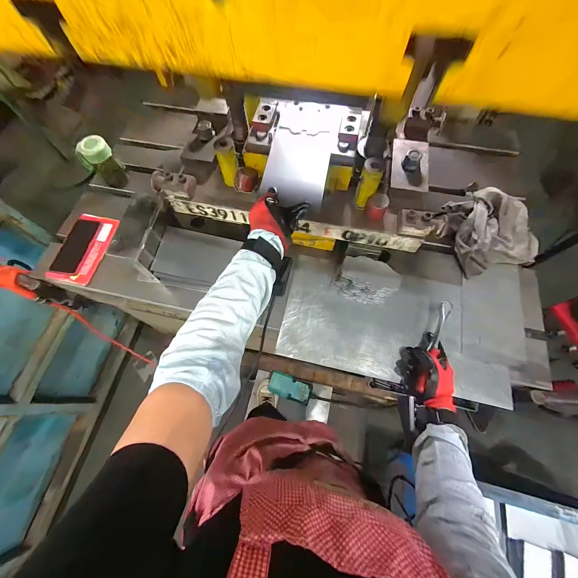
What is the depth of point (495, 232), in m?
0.617
